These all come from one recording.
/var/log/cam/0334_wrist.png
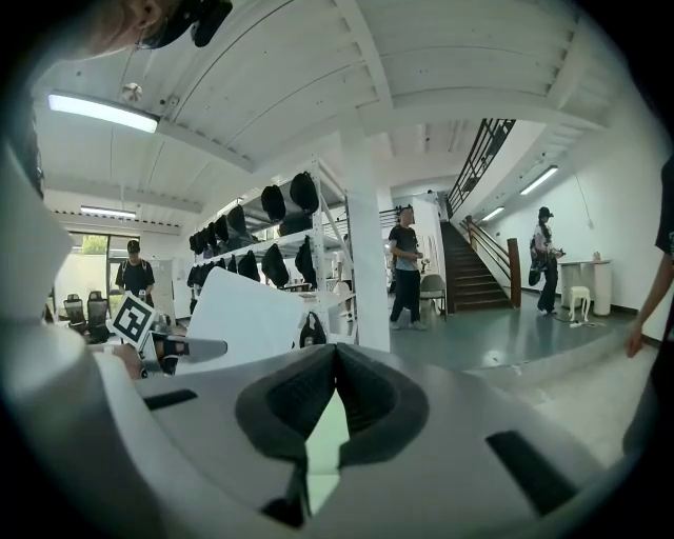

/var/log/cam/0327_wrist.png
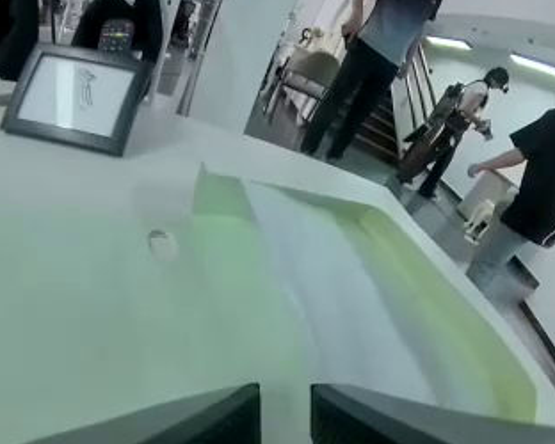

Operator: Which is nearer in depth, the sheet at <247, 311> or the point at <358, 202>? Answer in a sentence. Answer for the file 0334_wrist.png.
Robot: Comparing the sheet at <247, 311> with the point at <358, 202>, the nearer to the camera is the sheet at <247, 311>.
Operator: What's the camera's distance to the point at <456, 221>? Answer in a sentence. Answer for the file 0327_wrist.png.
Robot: Looking through the camera, the point at <456, 221> is about 8.8 feet away.
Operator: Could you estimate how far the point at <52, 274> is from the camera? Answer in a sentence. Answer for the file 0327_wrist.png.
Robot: The distance between the camera and the point at <52, 274> comes out to 0.5 feet.
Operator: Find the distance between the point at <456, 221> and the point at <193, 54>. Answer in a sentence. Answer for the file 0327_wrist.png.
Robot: Measured point to point, the point at <456, 221> and the point at <193, 54> are 9.8 feet apart.
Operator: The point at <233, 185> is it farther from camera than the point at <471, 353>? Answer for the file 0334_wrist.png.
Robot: Yes.
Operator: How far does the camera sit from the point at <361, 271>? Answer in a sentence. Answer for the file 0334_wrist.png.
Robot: Looking through the camera, the point at <361, 271> is about 4.0 feet away.
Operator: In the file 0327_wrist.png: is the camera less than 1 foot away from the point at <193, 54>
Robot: No.
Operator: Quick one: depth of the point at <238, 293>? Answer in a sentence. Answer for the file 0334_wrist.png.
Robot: The distance between the lens and the point at <238, 293> is 0.9 feet.
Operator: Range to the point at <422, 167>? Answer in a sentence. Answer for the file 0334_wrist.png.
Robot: The distance between the lens and the point at <422, 167> is 15.8 feet.
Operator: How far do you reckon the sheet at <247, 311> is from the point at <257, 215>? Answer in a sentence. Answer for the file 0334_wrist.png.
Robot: A string stretched from the sheet at <247, 311> to the point at <257, 215> would measure 4.8 feet.
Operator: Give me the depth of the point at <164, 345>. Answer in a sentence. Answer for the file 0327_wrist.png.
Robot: Seen from the camera, the point at <164, 345> lies at a depth of 0.4 feet.
